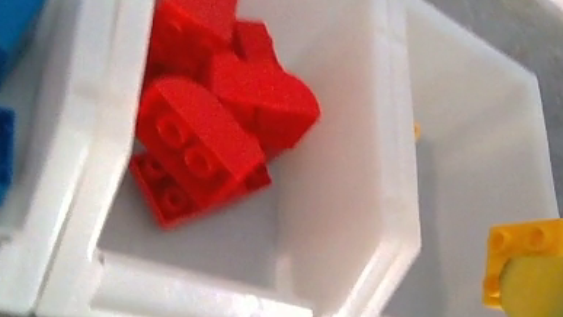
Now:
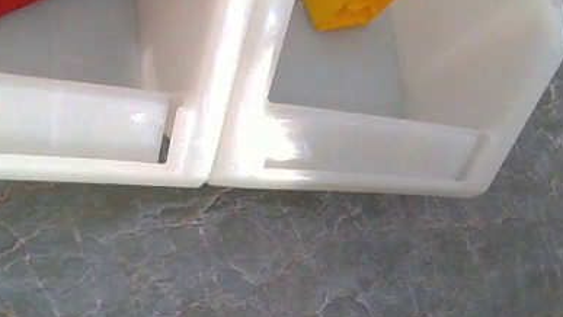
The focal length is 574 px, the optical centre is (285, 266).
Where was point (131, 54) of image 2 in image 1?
[269, 256]
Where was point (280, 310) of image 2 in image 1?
out of view
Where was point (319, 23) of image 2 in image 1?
hidden
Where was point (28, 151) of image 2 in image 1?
out of view
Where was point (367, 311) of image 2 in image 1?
out of view
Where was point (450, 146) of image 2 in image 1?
out of view
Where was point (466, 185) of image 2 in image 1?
out of view
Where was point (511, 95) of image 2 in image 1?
out of view
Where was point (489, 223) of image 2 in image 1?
out of view
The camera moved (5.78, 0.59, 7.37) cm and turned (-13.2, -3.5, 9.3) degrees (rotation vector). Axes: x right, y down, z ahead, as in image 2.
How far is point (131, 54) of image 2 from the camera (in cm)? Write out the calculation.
Same point in image 1: (269, 256)
Lens distortion: small
Corrected for the turn = (269, 256) rotated by (13.2, 3.5, -9.3) degrees = (292, 121)
Disparity in x = 292 - 131 = 161 px
Pixels from centre = 292 - 285 = 7 px
Depth = (focal length × move right - pixels from centre × move ahead) / disparity = (574 × 5.78 - 7 × 7.37) / 161 = (3317.72 - 51.59) / 161 = 3266.13 / 161 = 20.3 cm
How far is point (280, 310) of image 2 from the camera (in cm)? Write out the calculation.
Same point in image 1: out of view, so can't triangulate
Depth by eye ≈ 21.4 cm
